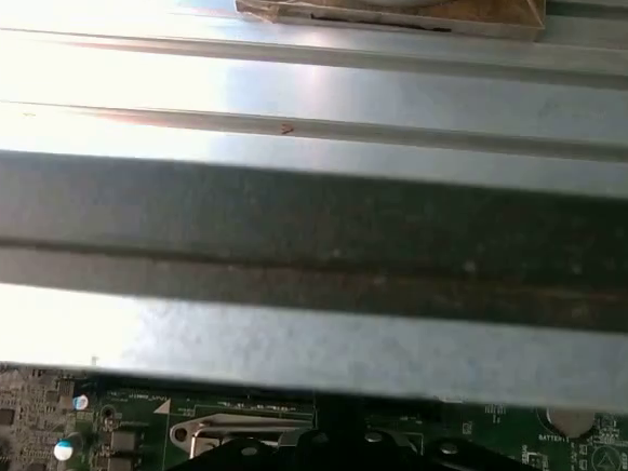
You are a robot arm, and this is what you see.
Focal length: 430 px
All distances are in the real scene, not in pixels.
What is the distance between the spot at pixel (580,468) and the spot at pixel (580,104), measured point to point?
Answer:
17.3 cm
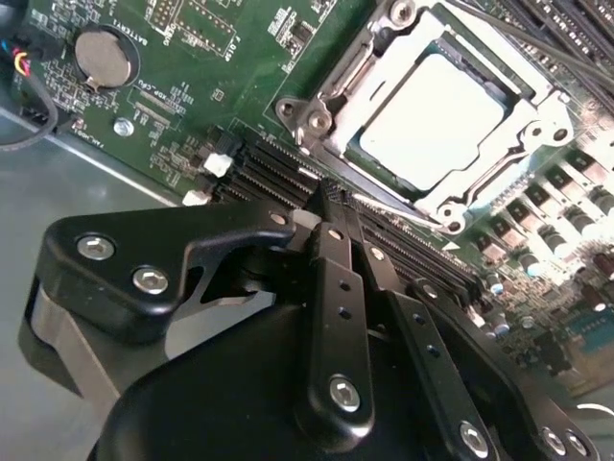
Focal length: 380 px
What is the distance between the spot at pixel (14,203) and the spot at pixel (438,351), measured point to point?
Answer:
15.5 cm
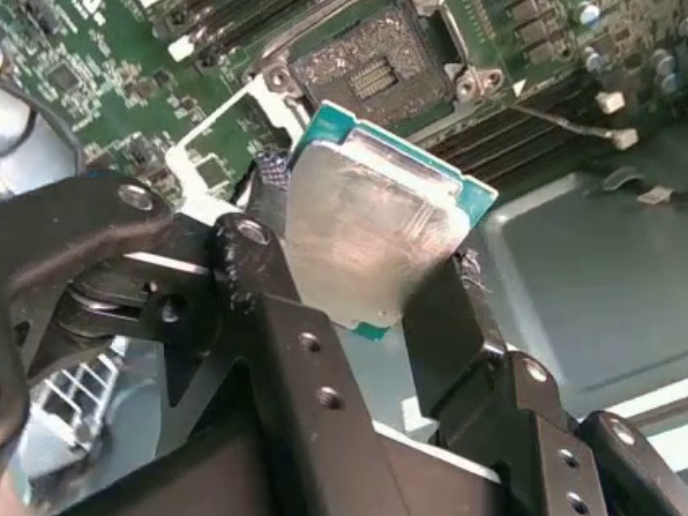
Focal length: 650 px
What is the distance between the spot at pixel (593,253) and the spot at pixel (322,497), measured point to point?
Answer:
24.5 cm
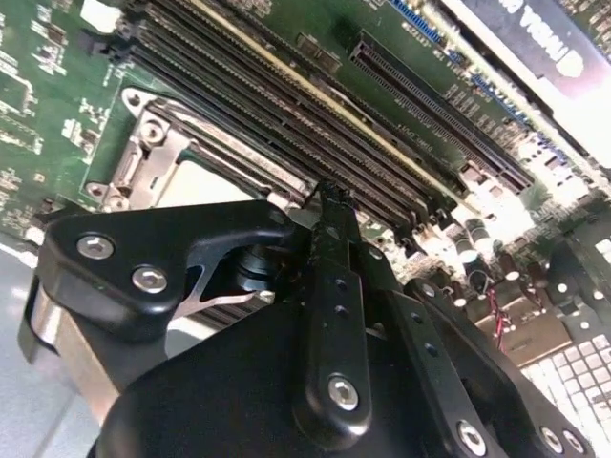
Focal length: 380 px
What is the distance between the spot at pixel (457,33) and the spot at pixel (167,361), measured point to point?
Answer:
7.5 cm
